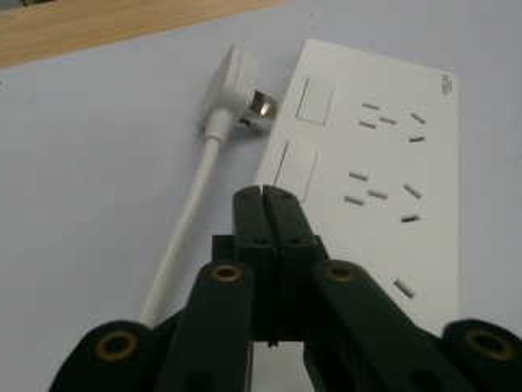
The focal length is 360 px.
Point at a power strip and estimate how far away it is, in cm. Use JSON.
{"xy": [361, 155], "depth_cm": 15.9}
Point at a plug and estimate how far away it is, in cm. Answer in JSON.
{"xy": [234, 97], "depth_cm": 16.6}
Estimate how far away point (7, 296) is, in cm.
14.6
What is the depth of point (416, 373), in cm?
4.9
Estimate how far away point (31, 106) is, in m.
0.199
